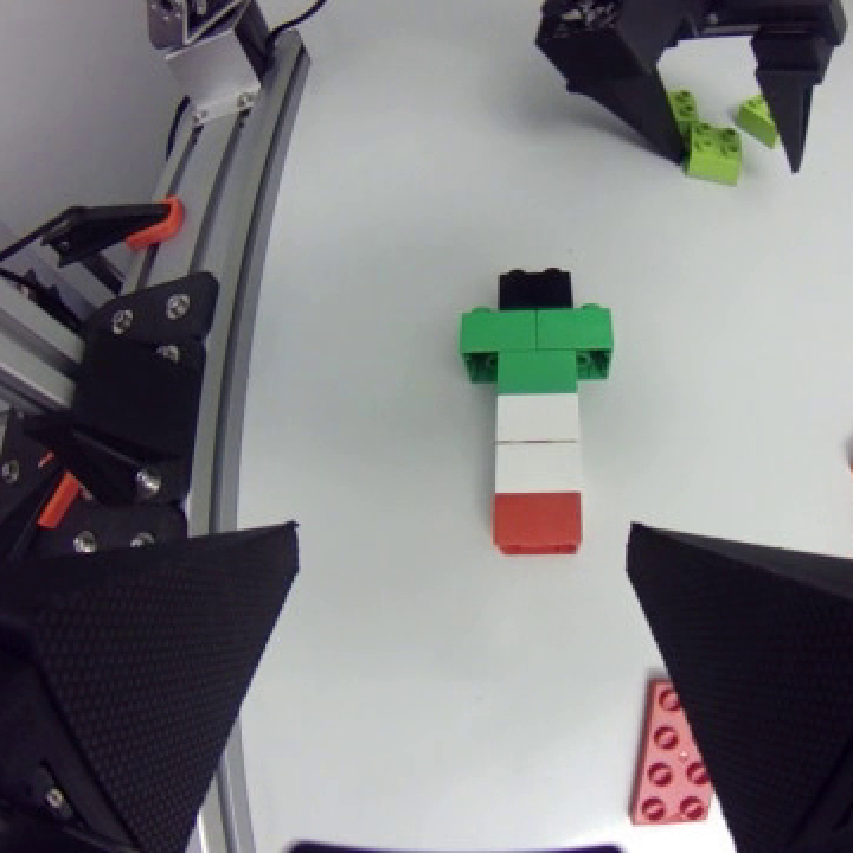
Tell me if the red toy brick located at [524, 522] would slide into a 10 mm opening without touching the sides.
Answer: No.
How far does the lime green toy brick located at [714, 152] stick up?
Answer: 23 mm.
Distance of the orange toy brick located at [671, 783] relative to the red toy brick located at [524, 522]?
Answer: 122 mm.
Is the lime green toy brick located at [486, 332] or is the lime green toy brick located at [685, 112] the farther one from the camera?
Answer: The lime green toy brick located at [685, 112].
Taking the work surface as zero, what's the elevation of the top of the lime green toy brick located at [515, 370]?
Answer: 32 mm.
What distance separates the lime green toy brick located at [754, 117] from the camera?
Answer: 277 mm.
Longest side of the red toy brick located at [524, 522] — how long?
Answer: 31 mm.
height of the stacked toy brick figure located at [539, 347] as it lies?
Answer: 32 mm.
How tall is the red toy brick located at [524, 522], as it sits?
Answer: 32 mm.
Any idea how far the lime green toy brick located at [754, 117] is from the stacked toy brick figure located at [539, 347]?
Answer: 231 mm.
